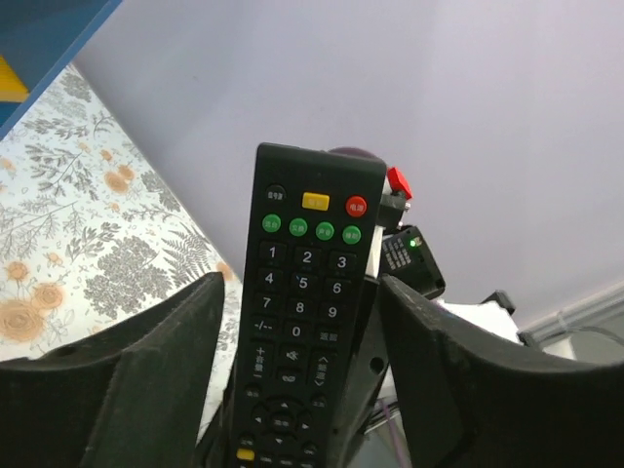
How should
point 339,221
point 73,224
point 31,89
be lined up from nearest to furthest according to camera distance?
point 339,221 → point 31,89 → point 73,224

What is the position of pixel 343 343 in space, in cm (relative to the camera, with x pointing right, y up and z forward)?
(1.5, -4.0, 14.3)

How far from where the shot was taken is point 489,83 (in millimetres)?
605

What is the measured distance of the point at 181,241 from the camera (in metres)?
0.650

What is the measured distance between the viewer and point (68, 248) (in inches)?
18.01

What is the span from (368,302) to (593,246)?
0.639 metres

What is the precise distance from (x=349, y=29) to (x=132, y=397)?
2.185 feet

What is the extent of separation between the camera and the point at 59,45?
0.322 metres

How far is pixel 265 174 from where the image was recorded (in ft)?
0.409

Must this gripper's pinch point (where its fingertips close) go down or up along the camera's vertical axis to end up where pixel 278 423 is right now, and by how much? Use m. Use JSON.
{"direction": "down", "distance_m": 0.057}

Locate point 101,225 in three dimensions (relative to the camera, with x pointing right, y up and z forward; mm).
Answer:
(-278, 16, 521)

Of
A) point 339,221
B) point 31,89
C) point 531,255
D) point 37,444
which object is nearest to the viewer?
point 37,444

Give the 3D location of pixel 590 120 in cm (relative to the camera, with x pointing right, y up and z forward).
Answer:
(45.1, 18.5, 59.5)

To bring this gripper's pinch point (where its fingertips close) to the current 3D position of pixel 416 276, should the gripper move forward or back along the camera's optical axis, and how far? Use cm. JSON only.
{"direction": "forward", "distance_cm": 14.7}

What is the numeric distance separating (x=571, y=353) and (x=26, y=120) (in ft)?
3.132

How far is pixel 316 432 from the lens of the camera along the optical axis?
0.508 ft

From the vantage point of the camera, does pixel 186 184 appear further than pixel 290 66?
Yes

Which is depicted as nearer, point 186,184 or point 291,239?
point 291,239

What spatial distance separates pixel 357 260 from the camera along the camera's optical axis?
134 mm

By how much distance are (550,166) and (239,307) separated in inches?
22.85

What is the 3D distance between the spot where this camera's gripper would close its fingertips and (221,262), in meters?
0.591

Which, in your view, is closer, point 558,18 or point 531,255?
point 558,18

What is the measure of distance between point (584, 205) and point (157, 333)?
0.750 metres

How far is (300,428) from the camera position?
0.508 feet

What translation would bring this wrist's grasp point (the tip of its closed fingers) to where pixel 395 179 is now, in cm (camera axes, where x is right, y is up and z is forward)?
(5.6, 5.2, 8.0)

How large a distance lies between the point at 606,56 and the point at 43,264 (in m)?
0.813

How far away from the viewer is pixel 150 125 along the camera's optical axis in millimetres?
725
